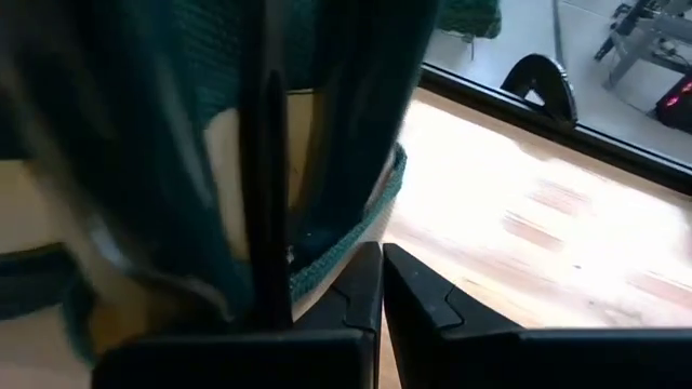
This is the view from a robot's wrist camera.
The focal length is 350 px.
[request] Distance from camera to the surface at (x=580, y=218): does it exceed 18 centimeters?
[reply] yes
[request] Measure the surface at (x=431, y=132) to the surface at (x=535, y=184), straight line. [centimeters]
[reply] It comes to 9.1 centimeters.
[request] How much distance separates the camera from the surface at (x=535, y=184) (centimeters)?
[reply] 27.3 centimeters.
